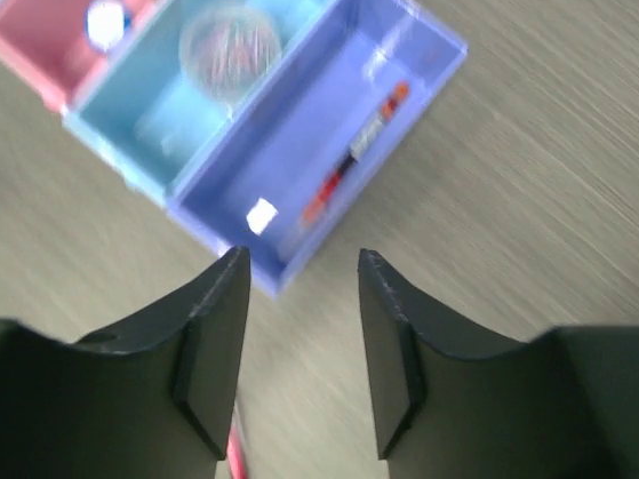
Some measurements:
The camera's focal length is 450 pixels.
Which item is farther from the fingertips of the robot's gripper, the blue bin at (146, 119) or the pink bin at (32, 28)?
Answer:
pink bin
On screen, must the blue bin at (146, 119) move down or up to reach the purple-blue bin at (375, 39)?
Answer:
up
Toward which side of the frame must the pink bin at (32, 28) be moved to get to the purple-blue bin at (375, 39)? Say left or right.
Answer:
right
